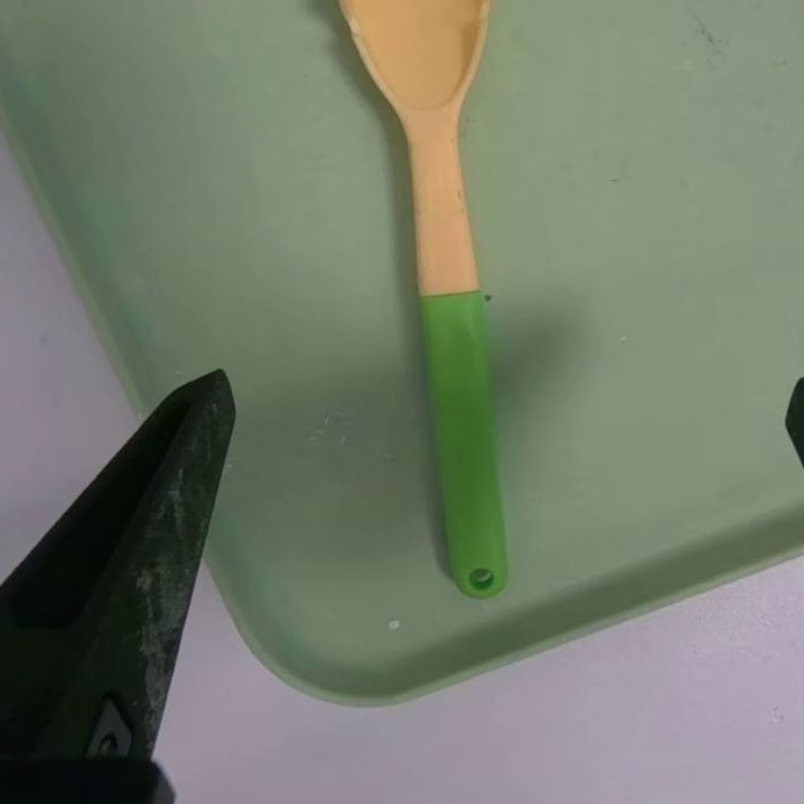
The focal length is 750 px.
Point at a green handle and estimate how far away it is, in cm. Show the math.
Pixel: (455, 332)
Edges: (451, 295), (481, 596)
Apparent size = sqrt((481 - 451)^2 + (596 - 295)^2) = 302 px
True size ≈ 7.5 cm
Depth = focal length * true size / apparent size = 750 * 7.5 / 302 = 18.6 cm
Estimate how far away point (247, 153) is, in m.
0.179
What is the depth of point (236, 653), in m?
0.203
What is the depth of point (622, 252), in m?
0.183
